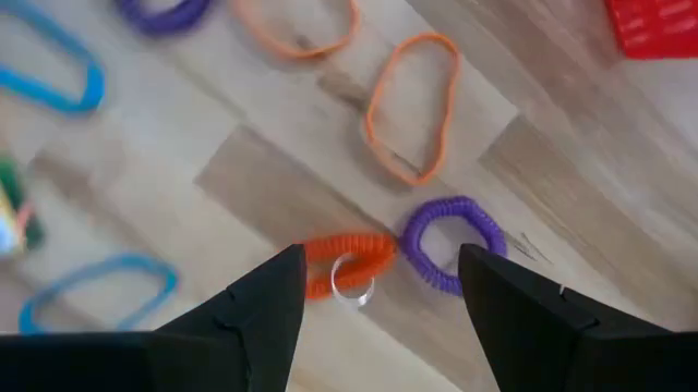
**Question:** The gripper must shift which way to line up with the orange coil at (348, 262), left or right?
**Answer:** left

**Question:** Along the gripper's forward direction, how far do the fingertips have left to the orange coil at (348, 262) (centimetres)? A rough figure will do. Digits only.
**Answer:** 6

